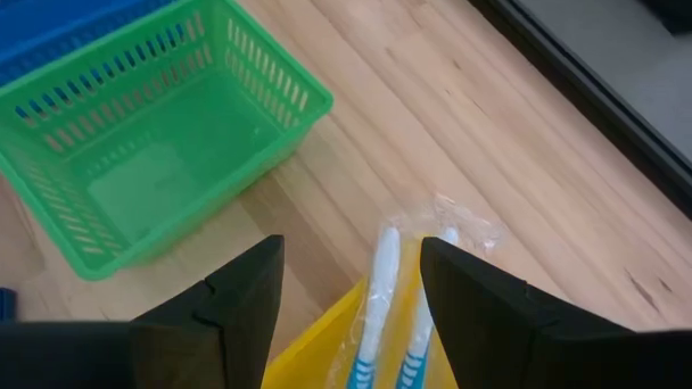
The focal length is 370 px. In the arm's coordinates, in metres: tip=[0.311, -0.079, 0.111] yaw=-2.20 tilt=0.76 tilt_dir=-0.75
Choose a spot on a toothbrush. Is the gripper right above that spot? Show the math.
Toothbrush: at (367, 354)
Where the gripper would land: (318, 295)
Offset right in the image ≈ 0.017 m
Offset up in the image ≈ -0.031 m
Image right, in the arm's axes = (cos(yaw), sin(yaw)) = (cos(-2.20), sin(-2.20)) = (-0.589, -0.808)
Image up, in the arm's axes = (-sin(yaw), cos(yaw)) = (0.808, -0.589)
Move = offset right × image right + offset up × image up = 0.017 × (-0.589, -0.808) + (-0.031) × (0.808, -0.589) = (-0.035, 0.005) m
Target = tip + move = (0.311, -0.079) + (-0.035, 0.005) = (0.276, -0.074) m
Length of the move = √((-0.035)² + 0.005²) = 0.035 m
Lined up (within 0.02 m)? 0.035 ≥ 0.02, so no
